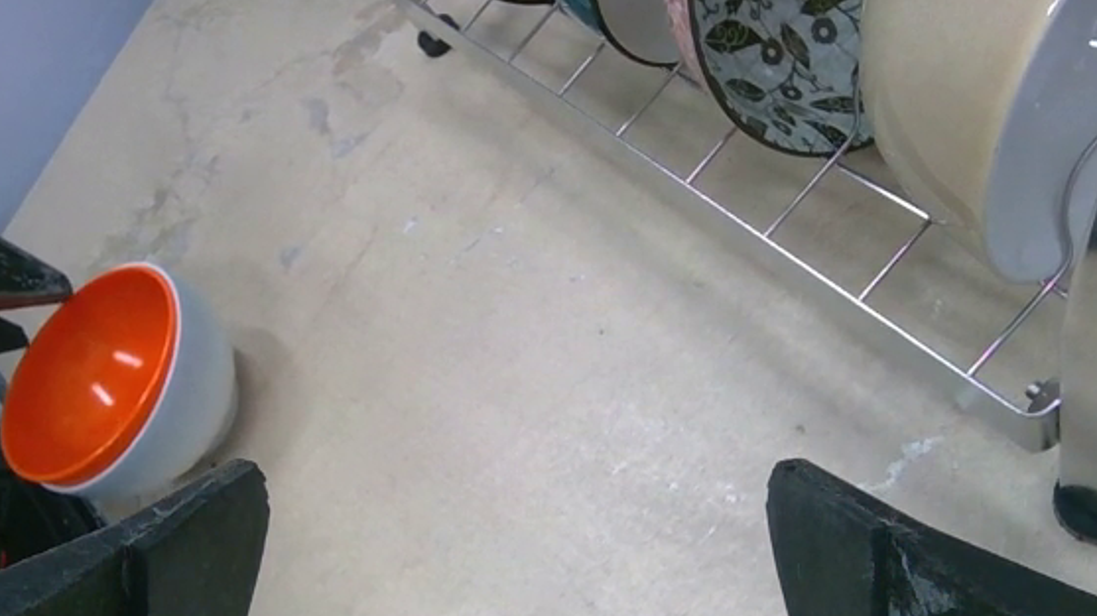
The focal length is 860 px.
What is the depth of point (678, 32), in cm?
23.6
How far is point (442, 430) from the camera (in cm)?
37.1
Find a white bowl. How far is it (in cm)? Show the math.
Position in the image: (193, 414)
Endpoints: (117, 498), (212, 310)
Size in the image = √((212 − 117)² + (498 − 310)²) = 211 px
True size ≈ 9.7 cm
Distance from the camera = focal length × true size / size in the image = 860 × 9.7 / 211 = 39.5 cm
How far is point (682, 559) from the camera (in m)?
0.296
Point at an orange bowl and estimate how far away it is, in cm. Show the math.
Position in the image: (83, 392)
Endpoints: (38, 481), (147, 264)
Size in the image = √((147 − 38)² + (481 − 264)²) = 243 px
True size ≈ 11.5 cm
Distance from the camera = focal length × true size / size in the image = 860 × 11.5 / 243 = 40.7 cm
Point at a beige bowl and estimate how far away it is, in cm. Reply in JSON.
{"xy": [1023, 0], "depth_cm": 15.4}
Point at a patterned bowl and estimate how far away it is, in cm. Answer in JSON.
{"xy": [784, 28], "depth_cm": 28.2}
